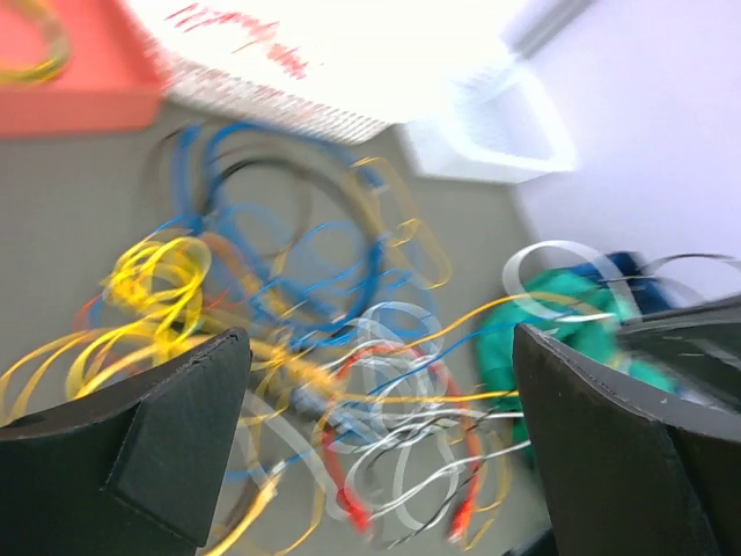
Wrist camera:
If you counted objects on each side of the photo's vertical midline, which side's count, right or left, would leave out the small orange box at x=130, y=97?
Right

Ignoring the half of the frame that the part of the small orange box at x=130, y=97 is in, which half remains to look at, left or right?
Right

